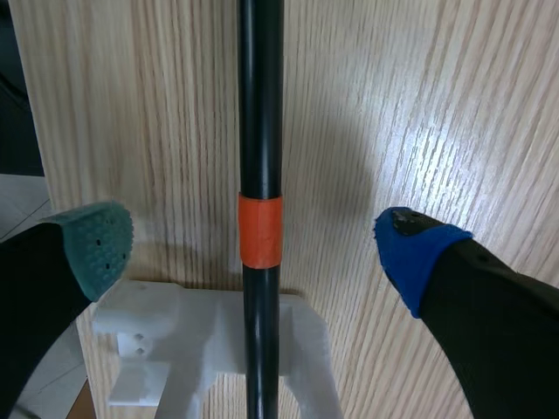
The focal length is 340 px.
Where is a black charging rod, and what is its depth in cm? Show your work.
Location: (260, 105)
Edge pixels: (238, 209), (281, 209)
Size in the image = 281 - 238 = 43 px
Physical size ≈ 1.2 cm
Distance from the camera = focal length · physical size / size in the image = 340 · 1.2 / 43 = 9.5 cm
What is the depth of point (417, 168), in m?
0.121
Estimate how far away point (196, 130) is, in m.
0.113
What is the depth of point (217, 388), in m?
0.167
